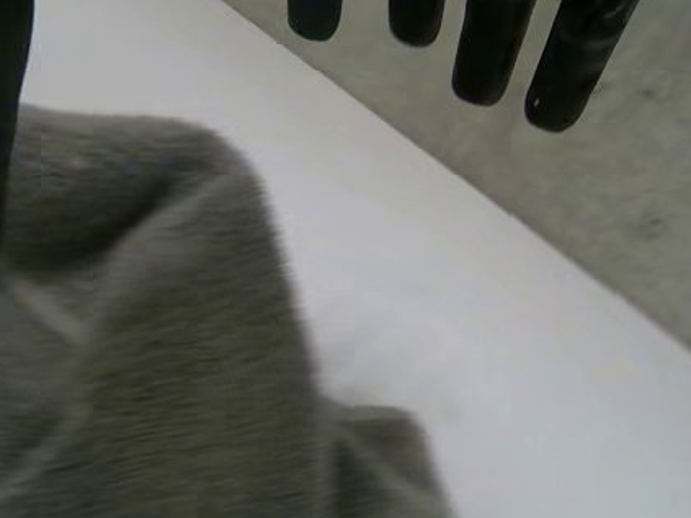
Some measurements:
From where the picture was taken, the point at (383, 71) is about 72.9 cm away.
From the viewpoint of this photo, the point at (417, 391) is 37.6 cm away.
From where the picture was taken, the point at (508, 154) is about 67.8 cm away.
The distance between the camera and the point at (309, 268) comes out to 43.2 cm.
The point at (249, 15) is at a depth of 80.4 cm.
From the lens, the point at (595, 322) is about 57.2 cm away.
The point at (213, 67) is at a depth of 65.2 cm.
